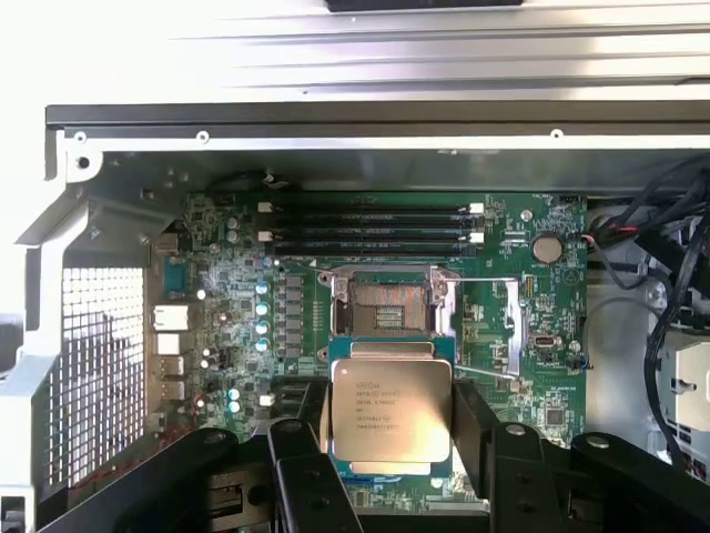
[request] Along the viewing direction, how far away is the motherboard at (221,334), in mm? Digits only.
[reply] 324
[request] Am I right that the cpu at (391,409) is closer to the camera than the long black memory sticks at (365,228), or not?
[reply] Yes
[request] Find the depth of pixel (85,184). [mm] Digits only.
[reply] 182
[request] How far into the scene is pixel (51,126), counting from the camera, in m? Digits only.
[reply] 0.17
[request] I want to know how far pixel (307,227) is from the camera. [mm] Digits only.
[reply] 319
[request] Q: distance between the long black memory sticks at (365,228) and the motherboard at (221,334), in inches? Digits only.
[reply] 5
